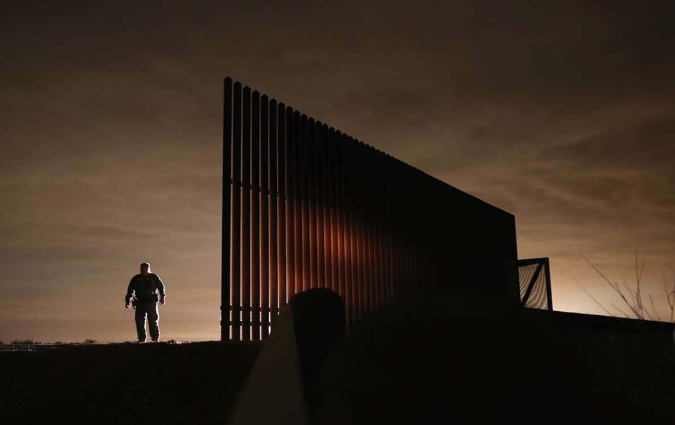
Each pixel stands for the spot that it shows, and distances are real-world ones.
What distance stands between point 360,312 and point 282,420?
19.6 ft

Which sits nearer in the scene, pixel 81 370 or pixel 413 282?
pixel 81 370

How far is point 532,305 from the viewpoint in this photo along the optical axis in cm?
1394

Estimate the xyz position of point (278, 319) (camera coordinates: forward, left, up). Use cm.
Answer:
(495, 49, -89)

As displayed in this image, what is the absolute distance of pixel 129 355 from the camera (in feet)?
12.7

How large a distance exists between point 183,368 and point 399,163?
7.67 meters

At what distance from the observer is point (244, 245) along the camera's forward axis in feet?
23.3

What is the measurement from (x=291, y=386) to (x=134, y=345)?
1432mm

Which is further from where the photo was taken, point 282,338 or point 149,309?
point 149,309

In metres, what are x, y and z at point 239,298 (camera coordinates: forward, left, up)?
(6.89, 1.13, -0.99)

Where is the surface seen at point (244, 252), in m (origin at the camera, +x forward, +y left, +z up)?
(7.07, 1.10, -0.48)

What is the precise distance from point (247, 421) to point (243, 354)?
0.90 m

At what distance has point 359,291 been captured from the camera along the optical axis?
9078mm

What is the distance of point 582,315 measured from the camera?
7.83m

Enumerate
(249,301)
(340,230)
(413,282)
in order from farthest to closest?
(413,282), (340,230), (249,301)

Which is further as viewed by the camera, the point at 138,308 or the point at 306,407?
the point at 138,308

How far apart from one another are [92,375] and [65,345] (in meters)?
2.55

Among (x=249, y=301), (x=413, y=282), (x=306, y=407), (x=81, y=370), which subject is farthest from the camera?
(x=413, y=282)

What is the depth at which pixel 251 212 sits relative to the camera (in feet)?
23.6

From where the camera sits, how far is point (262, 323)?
7.10 m

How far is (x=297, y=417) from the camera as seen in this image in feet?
10.1

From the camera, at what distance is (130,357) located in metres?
3.85

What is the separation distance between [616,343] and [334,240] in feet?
17.7
